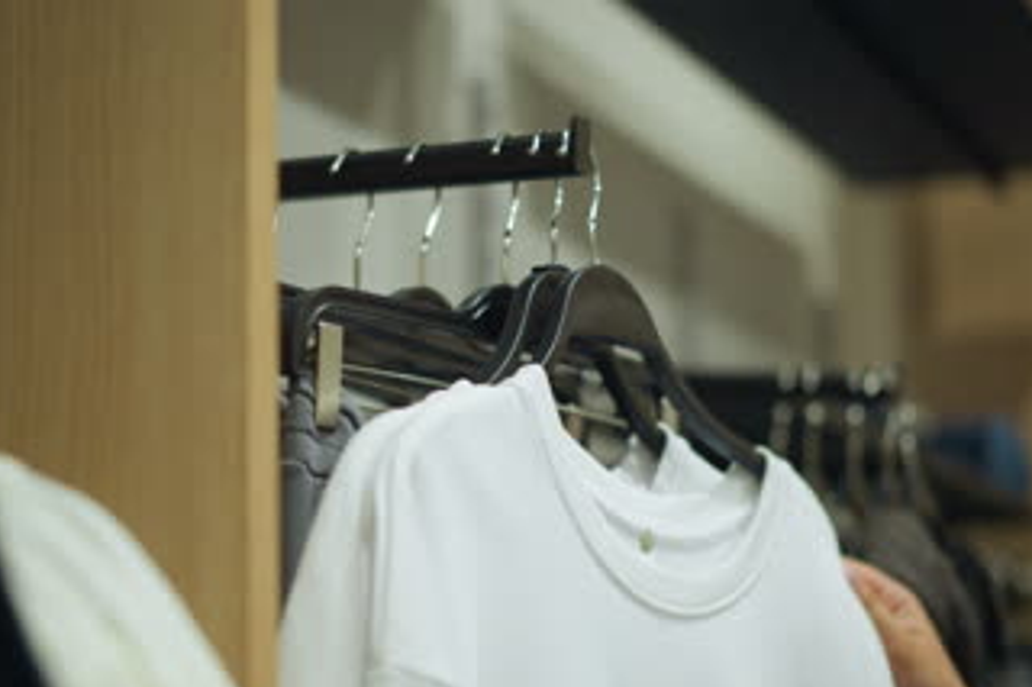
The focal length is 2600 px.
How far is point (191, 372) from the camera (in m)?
1.915
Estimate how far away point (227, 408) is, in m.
1.902
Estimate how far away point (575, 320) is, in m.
2.261
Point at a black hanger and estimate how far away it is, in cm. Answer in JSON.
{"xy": [630, 327], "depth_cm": 235.5}
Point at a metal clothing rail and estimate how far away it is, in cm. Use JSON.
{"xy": [443, 166], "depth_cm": 228.4}
